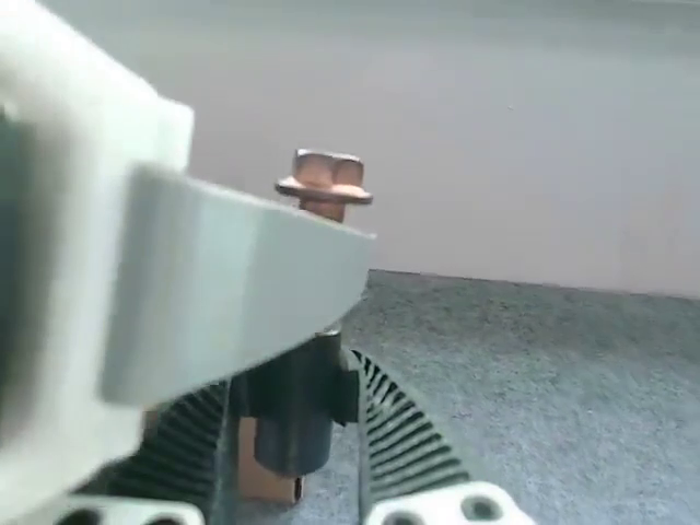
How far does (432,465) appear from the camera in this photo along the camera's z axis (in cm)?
8.3

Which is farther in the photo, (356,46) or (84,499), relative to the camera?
(356,46)

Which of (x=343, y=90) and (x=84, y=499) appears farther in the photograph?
(x=343, y=90)

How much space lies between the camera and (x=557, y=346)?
1.007 feet

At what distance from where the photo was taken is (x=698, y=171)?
32.1 centimetres

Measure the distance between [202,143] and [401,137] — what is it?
15.4cm

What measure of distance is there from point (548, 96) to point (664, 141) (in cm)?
7.9

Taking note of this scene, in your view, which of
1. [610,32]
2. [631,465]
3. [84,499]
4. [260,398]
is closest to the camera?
[84,499]

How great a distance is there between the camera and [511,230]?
360 mm

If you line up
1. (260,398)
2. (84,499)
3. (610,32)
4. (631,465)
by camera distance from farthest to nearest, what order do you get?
(610,32) → (631,465) → (260,398) → (84,499)

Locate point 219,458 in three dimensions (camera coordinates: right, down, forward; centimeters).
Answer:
(-2.1, 3.5, 8.5)

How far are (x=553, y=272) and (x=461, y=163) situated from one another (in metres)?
0.106

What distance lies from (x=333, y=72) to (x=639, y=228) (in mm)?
236

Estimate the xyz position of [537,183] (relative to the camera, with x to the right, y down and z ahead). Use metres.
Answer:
(0.134, -0.049, 0.345)

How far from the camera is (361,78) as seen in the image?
0.344 metres

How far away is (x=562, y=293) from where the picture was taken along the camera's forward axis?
36.1 centimetres

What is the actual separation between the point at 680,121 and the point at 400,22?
0.188 metres

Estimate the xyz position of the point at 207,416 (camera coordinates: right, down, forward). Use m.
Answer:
(-0.026, 0.031, 0.094)

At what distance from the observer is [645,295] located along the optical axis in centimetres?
35.9

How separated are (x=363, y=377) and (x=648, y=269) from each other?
12.64 inches

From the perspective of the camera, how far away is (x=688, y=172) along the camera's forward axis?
32.3cm

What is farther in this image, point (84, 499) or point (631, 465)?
point (631, 465)

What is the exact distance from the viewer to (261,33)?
1.131 feet
